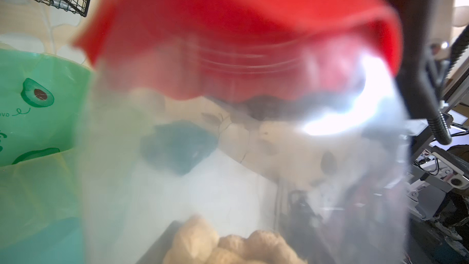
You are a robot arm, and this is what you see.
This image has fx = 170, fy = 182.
<question>From the fingertips, how far forward (along the gripper axis) is the mint-green bin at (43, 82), in cm? A rough figure will do. Just the number.</question>
<answer>21</answer>
<question>Which way is the mint-green bin from the fingertips, left or right, and how far, in cm? A rough figure will do. Just the number. Count right as positive.</question>
<answer>-31</answer>
<question>Does the robot need to move its hand up or down, as its camera sees things, to point at the mint-green bin?</question>
<answer>up</answer>
